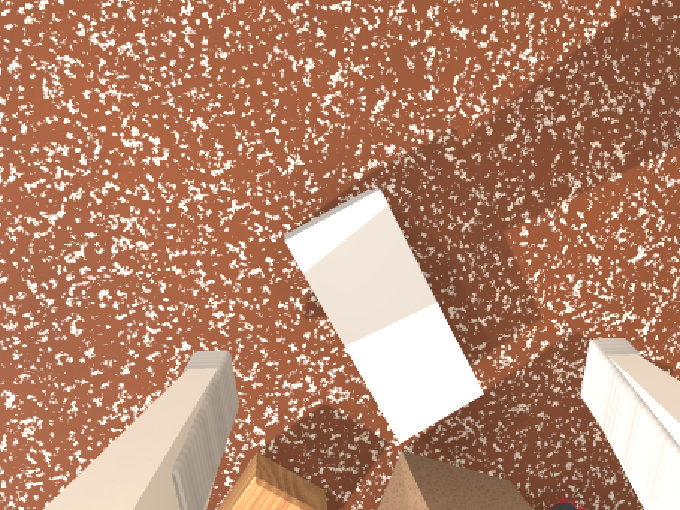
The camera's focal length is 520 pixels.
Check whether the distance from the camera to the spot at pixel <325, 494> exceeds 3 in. Yes
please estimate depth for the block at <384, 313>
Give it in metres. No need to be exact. Estimated at 0.15 m.
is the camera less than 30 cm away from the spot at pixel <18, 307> Yes
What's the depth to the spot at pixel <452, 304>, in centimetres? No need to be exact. Around 17 cm.
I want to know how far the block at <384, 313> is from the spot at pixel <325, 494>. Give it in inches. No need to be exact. Close to 3 in.
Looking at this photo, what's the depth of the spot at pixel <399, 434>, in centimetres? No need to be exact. That's 15 cm.
